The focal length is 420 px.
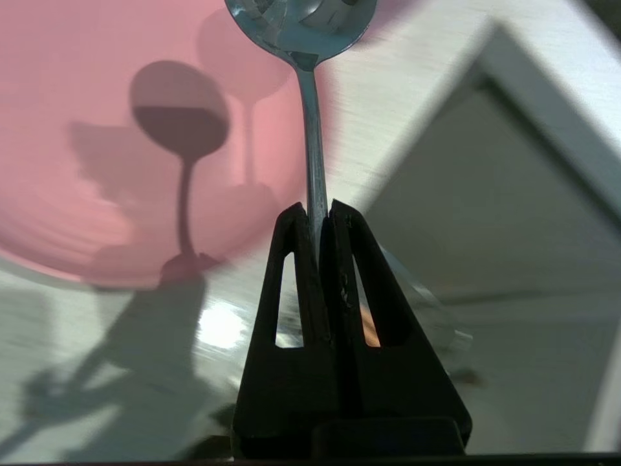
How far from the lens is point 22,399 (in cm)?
16.6

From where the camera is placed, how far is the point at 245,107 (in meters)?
0.229

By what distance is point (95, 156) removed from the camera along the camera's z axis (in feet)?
0.643

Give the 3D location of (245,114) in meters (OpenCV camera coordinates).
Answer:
(-0.036, -0.065, 0.228)

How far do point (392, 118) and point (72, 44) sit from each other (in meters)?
0.189

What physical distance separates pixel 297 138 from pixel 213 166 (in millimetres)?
49

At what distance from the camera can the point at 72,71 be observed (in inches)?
7.80

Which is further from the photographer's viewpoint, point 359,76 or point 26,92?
point 359,76

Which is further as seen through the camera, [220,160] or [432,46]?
[432,46]

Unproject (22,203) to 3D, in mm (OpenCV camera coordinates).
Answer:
(-126, -13, 176)

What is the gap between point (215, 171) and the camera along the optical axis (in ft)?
0.710

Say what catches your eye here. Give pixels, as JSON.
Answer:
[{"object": "small metal spoon", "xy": [306, 78]}]

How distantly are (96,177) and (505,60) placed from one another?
0.355 metres

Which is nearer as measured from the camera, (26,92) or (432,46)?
(26,92)

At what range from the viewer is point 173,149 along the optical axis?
0.211 meters

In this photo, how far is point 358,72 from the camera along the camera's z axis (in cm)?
27.6

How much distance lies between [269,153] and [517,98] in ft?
0.944

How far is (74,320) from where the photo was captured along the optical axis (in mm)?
180
